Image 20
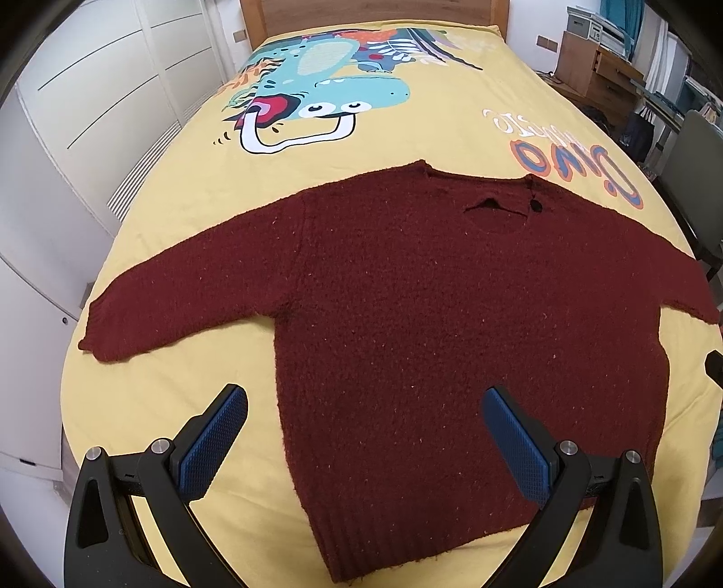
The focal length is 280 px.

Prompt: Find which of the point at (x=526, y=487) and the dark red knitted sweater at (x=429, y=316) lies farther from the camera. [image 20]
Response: The dark red knitted sweater at (x=429, y=316)

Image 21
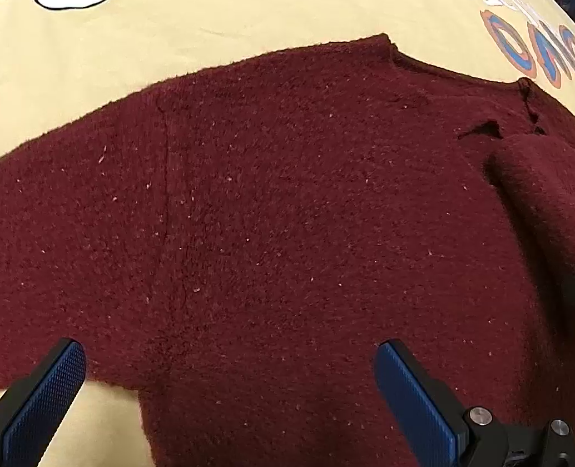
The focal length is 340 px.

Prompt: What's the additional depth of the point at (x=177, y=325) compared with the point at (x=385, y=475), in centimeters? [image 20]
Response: 6.9 cm

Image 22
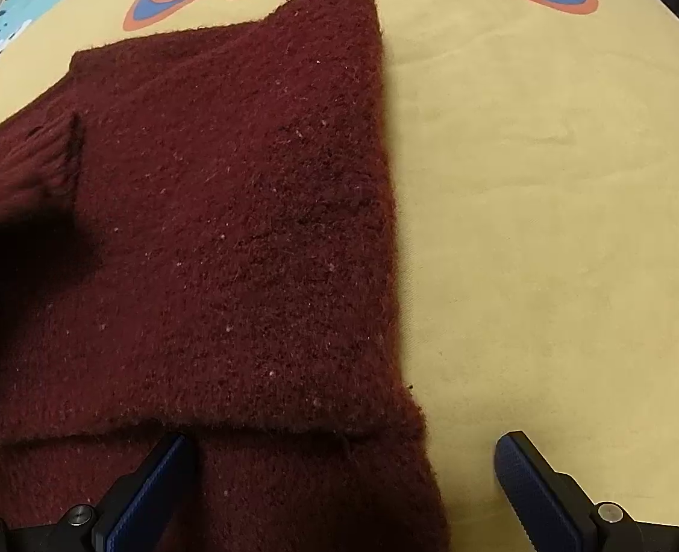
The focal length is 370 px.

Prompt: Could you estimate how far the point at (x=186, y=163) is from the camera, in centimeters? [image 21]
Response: 16.8 cm

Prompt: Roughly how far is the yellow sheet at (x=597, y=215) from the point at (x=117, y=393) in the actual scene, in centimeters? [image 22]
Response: 18.7 cm

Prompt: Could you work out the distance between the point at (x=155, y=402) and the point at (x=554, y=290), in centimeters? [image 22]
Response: 13.7 cm

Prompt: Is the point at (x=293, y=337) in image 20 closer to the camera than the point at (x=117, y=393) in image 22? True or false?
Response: False

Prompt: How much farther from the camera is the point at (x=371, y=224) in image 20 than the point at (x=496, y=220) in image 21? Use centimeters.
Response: 9.7 cm

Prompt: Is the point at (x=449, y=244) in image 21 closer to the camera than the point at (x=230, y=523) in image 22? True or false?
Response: False

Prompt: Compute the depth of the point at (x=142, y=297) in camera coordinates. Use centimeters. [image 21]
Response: 14.7 cm

